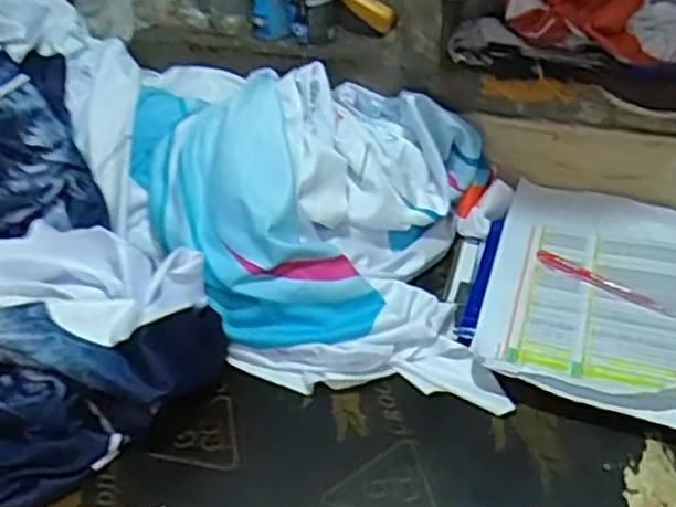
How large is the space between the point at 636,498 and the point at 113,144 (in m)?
0.595

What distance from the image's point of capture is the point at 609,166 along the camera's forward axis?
81.5 cm

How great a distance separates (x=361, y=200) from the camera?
76.6 centimetres

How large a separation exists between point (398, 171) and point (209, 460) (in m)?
0.342

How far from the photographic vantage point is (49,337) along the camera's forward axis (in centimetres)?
61.7

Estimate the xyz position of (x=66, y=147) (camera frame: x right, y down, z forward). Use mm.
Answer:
(-284, -111, 774)

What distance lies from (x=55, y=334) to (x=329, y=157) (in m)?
0.307

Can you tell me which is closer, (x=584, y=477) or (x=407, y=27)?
(x=584, y=477)

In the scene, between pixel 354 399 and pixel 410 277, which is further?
pixel 410 277

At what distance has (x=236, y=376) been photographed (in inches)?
27.72

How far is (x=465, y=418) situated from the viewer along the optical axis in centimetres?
66.0

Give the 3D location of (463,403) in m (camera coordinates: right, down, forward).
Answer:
(0.109, 0.130, 0.662)

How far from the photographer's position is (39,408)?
60.6 centimetres

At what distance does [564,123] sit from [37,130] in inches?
21.71

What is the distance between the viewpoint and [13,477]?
0.595 metres

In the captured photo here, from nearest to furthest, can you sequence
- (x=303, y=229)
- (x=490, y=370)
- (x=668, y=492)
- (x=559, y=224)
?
(x=668, y=492), (x=490, y=370), (x=303, y=229), (x=559, y=224)

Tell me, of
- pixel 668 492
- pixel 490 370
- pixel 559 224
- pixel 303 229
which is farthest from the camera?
pixel 559 224

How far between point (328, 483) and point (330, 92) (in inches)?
15.74

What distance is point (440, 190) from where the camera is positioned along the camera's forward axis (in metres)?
0.800

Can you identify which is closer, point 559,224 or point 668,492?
point 668,492

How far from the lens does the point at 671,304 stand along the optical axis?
0.710m

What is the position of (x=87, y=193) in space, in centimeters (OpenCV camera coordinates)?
(-26.2, -6.2, 77.6)

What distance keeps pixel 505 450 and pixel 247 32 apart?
528 mm
